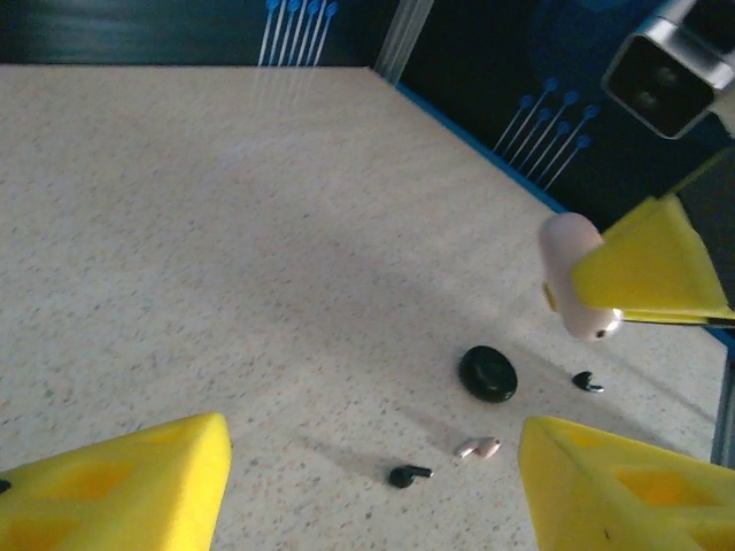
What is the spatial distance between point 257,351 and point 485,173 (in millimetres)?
485

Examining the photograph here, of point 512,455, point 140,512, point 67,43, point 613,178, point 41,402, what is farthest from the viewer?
point 613,178

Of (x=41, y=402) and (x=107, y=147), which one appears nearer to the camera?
(x=41, y=402)

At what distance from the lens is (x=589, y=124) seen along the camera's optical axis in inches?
25.94

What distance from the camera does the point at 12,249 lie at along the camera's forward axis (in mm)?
294

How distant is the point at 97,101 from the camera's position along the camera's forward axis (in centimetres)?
43.8

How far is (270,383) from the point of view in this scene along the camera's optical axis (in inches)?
11.73

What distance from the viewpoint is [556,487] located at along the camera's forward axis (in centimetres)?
7.5

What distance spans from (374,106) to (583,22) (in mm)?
316

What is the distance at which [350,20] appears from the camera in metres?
0.70

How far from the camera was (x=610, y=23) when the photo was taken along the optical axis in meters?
0.60

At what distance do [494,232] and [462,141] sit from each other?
0.23 m

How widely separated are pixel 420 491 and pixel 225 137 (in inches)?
15.52

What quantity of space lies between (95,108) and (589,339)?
0.47 meters

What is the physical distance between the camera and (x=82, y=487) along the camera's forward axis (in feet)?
0.22

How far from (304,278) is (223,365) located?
11.0 cm

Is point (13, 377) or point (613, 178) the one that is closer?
point (13, 377)

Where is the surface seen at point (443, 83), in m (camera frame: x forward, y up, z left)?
(0.785, 0.338, -0.135)

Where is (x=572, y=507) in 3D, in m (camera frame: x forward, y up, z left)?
(0.069, -0.036, -0.032)

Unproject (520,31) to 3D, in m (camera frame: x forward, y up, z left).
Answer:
(0.679, 0.373, -0.235)

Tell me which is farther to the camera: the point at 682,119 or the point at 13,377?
the point at 13,377

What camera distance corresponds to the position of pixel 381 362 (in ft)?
1.14

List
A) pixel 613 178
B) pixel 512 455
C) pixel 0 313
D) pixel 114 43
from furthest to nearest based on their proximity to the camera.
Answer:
pixel 613 178 → pixel 114 43 → pixel 512 455 → pixel 0 313
